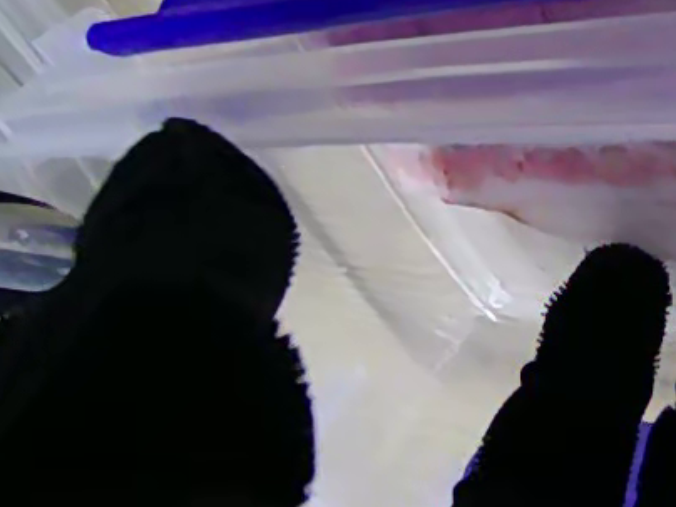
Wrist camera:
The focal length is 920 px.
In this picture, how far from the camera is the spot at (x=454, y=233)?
The estimated depth of the spot at (x=454, y=233) from the camera is 22.1cm.

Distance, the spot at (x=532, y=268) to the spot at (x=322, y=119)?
The spot at (x=532, y=268) and the spot at (x=322, y=119) are 10.5cm apart.

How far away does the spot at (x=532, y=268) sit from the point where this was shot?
The estimated depth of the spot at (x=532, y=268) from the camera is 20.7cm.

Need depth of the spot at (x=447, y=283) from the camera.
Relative to the camera, the spot at (x=447, y=283) sits at a depth of 24.1cm.

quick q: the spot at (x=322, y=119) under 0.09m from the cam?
Nope.

